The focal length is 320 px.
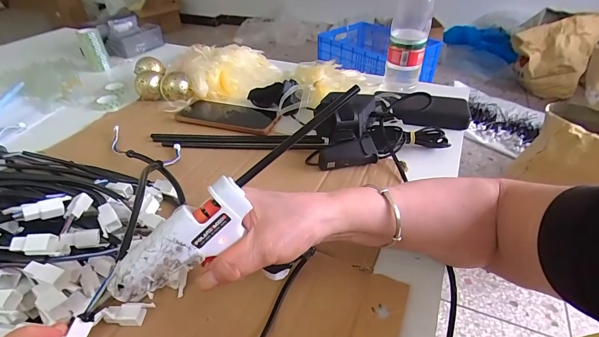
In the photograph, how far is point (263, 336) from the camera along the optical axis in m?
0.267

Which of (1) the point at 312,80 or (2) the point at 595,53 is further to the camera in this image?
(2) the point at 595,53

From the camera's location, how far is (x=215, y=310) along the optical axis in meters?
0.286

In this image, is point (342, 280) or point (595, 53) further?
point (595, 53)

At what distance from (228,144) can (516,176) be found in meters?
1.140

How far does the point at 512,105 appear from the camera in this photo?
2216mm

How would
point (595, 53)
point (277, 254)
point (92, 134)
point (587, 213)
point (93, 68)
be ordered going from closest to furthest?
point (277, 254), point (587, 213), point (92, 134), point (93, 68), point (595, 53)

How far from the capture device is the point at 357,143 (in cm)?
43.1

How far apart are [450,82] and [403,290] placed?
259.5 cm

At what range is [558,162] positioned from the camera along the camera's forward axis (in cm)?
105.3

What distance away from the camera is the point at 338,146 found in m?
0.426

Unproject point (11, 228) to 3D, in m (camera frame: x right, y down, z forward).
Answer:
(-0.284, 0.059, 0.317)

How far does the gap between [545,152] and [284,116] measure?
1045 millimetres

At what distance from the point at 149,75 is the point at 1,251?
1.407 feet

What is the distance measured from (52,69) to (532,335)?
1.565 meters

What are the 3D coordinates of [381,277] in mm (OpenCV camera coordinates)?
(79, 105, 311)

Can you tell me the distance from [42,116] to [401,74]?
673mm

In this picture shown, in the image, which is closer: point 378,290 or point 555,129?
point 378,290

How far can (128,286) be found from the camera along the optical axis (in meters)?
0.205

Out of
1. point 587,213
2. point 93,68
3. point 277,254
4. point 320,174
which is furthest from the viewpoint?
point 93,68

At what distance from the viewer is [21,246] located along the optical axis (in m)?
0.266

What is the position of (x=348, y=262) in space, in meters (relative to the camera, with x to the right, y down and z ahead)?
(0.049, 0.094, 0.323)

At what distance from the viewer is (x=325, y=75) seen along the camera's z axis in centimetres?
60.7
